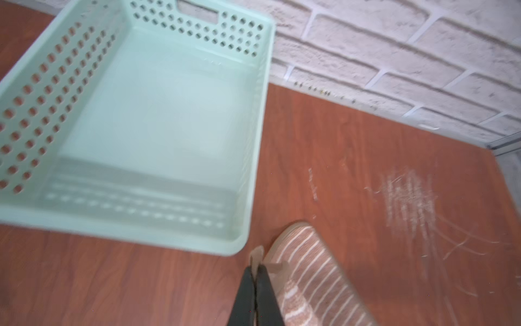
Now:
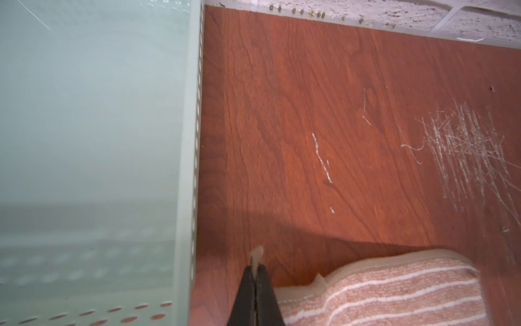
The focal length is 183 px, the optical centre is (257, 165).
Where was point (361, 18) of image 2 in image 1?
[354, 100]
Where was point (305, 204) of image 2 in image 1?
[298, 209]
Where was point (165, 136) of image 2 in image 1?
[224, 152]
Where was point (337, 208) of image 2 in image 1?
[317, 216]
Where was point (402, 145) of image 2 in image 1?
[365, 187]
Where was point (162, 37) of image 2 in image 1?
[229, 94]
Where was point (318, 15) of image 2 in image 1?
[325, 93]
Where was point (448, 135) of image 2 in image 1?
[397, 188]
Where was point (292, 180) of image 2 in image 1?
[293, 194]
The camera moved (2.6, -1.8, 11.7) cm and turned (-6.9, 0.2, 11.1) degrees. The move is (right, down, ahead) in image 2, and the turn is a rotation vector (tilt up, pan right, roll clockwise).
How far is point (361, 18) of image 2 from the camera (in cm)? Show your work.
Same point in image 1: (354, 100)
Lens distortion: small, but non-square pixels can throw off triangulation
Depth by eye ~ 26.6 cm
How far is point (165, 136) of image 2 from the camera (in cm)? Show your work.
Same point in image 1: (224, 152)
Lens distortion: small
With the camera's turn undone = (224, 152) rotated by (6.9, -0.2, -11.1) degrees = (219, 136)
Parallax in x = 219 - 165 = 54 px
Pixels from centre = 219 - 257 = -38 px
Depth = (focal length * move right - pixels from centre * move ahead) / parallax = (183 * 2.6 - (-38) * 11.7) / 54 = (475.8 - (-444.6)) / 54 = 920.4 / 54 = 17.0 cm
